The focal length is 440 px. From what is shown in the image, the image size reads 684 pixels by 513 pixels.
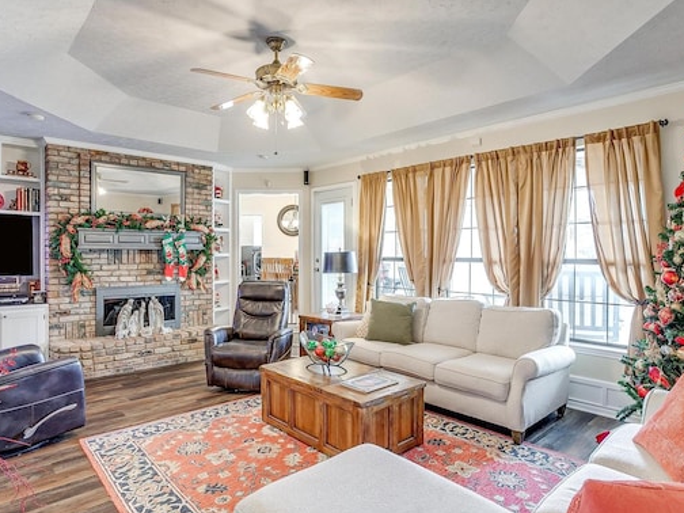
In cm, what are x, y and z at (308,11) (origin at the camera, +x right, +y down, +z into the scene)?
(-23, -166, 295)

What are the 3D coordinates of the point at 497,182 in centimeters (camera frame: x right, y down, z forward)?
(158, -76, 451)

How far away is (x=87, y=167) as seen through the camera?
205 inches

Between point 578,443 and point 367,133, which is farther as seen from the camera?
point 367,133

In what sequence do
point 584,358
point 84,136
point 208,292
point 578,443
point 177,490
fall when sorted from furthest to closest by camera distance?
point 208,292 → point 84,136 → point 584,358 → point 578,443 → point 177,490

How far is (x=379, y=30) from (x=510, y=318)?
2618mm

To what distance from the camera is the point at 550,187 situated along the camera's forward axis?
4.17m

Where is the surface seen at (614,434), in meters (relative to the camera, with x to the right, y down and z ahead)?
(1.37, 0.90, 2.24)

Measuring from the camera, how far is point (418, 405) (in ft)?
10.3

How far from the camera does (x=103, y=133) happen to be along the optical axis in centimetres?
472

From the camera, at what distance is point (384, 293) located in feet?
19.1

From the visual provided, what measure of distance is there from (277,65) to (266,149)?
267cm

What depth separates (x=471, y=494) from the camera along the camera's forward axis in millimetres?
1712

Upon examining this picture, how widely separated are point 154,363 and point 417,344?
324 centimetres

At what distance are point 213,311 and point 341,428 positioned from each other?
158 inches

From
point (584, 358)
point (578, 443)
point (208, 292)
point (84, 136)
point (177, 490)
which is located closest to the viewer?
point (177, 490)

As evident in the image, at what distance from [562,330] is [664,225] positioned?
1137 millimetres

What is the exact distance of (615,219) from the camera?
377 cm

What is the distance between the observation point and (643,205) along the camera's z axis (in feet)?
11.9

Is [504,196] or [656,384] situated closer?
[656,384]

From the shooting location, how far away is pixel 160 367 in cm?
536

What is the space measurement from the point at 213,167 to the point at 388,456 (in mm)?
5344

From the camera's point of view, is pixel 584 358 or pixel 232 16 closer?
pixel 232 16
